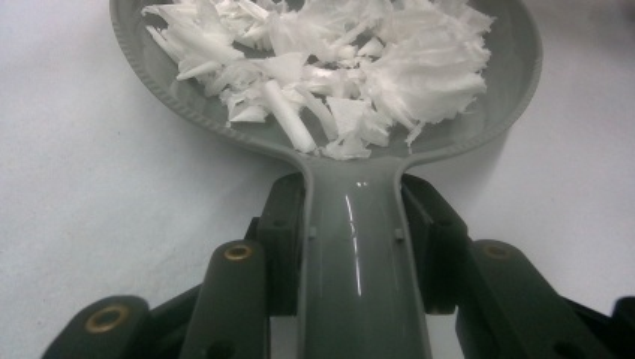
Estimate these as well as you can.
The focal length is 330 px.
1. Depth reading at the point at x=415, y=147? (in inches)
4.2 inches
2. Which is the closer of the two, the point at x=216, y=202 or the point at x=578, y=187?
the point at x=216, y=202
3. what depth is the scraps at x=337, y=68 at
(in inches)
5.0 inches
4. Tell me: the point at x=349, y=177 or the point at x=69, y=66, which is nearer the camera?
the point at x=349, y=177
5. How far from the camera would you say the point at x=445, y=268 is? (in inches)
2.8 inches
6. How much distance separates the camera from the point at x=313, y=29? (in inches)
5.2 inches
